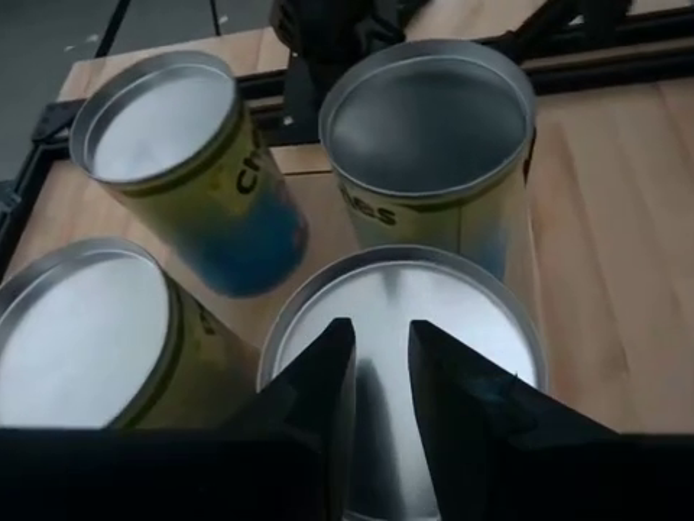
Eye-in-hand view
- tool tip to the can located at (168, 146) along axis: 0.075 m
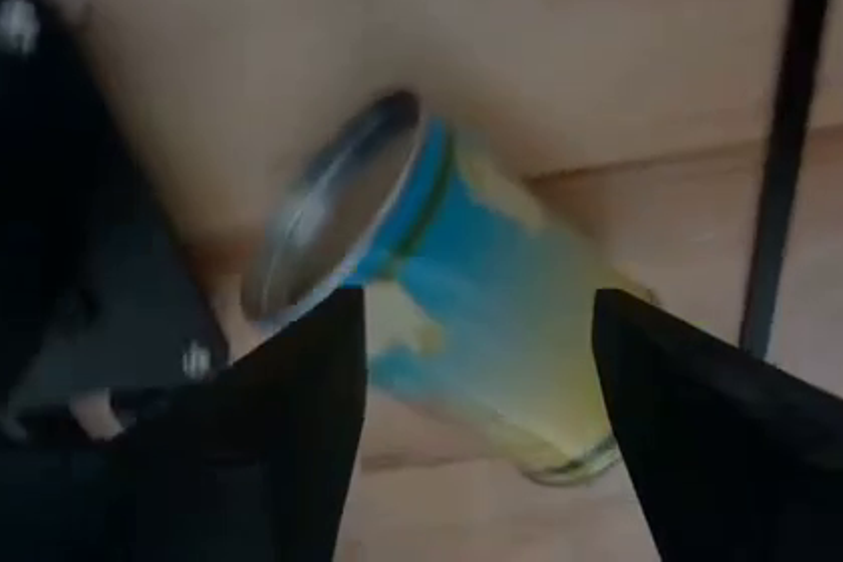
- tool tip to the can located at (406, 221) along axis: 0.042 m
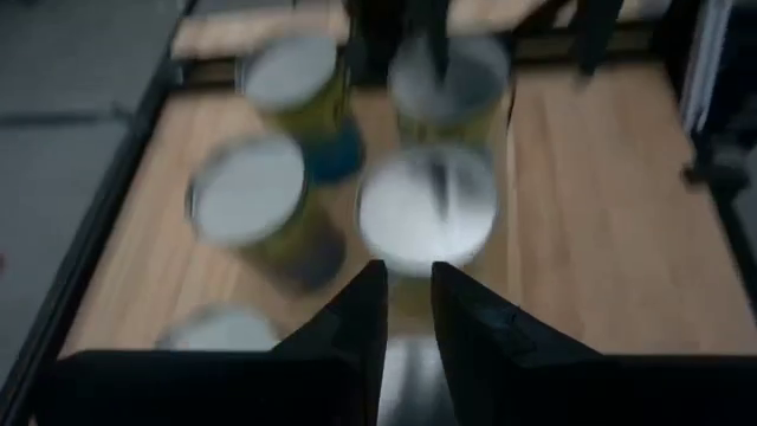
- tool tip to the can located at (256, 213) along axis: 0.087 m
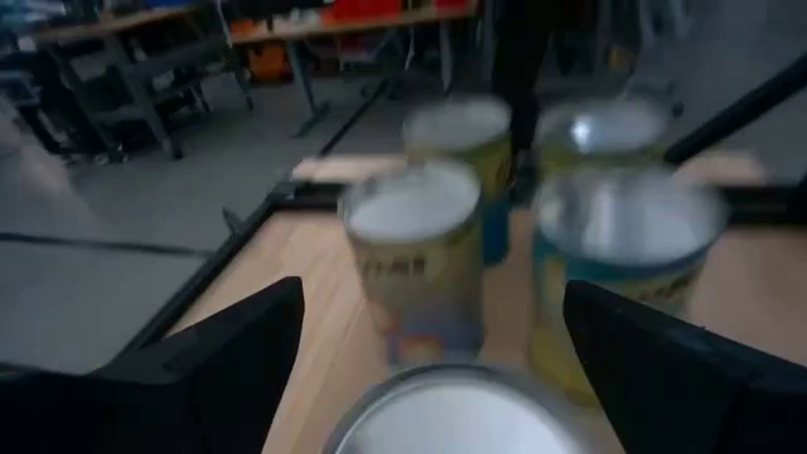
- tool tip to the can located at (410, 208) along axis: 0.077 m
